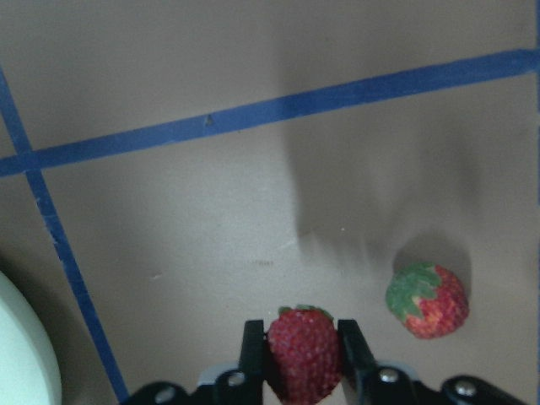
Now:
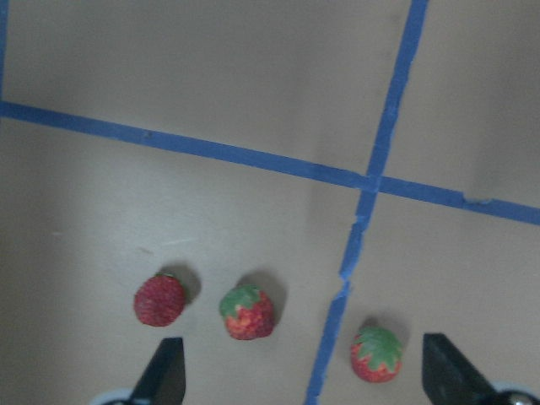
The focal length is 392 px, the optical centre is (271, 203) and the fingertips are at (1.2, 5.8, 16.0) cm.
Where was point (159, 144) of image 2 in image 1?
[227, 126]
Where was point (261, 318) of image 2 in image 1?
[456, 305]
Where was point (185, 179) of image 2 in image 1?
[276, 157]
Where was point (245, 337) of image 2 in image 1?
[441, 334]
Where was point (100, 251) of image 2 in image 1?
[212, 281]
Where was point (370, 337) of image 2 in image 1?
out of view
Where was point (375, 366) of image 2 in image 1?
out of view
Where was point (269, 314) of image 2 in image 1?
[461, 294]
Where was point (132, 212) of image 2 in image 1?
[229, 222]
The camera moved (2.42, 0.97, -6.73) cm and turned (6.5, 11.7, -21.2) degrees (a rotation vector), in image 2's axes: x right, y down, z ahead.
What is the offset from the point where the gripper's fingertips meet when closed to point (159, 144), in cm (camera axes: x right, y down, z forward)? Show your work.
In image 1: (227, 126)
Lens distortion: small
Without the rotation = (227, 126) rotated by (-6.5, -11.7, 21.2) degrees = (170, 143)
Parallax in x = 170 - 159 = 11 px
Pixels from centre = 170 - 271 = -101 px
Depth = (focal length × move right - pixels from centre × move ahead) / parallax = (392 × 2.42 - (-101) × (-6.73)) / 11 = (948.64 - 679.73) / 11 = 268.91 / 11 = 24.4 cm
Right of the camera = (x - centre x) × depth / focal length = (159 - 271) × 24.4 / 392 = -7.0 cm
Down from the camera = (y - centre y) × depth / focal length = (144 - 203) × 24.4 / 392 = -3.7 cm
Offset = (right, down, depth) - fingertips = (-7.0, -3.7, 24.4) - (1.2, 5.8, 16.0) = (-8.2, -9.5, 8.4) cm
Between the fingers? no
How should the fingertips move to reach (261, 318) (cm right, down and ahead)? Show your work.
In image 1: (456, 305)
Lens distortion: small
Without the rotation = (456, 305) rotated by (-6.5, -11.7, 21.2) degrees = (318, 391)
Parallax in y = 391 - 318 = 73 px
Pixels from centre = 391 - 203 = 188 px
Depth = (focal length × move down - pixels from centre × move ahead) / parallax = (392 × 0.97 - 188 × (-6.73)) / 73 = (380.24 - (-1265.24)) / 73 = 1645.48 / 73 = 22.5 cm
Right of the camera = (x - centre x) × depth / focal length = (261 - 271) × 22.5 / 392 = -0.6 cm
Down from the camera = (y - centre y) × depth / focal length = (318 - 203) × 22.5 / 392 = 6.6 cm
Offset = (right, down, depth) - fingertips = (-0.6, 6.6, 22.5) - (1.2, 5.8, 16.0) = (-1.8, 0.8, 6.5) cm
Between the fingers? no
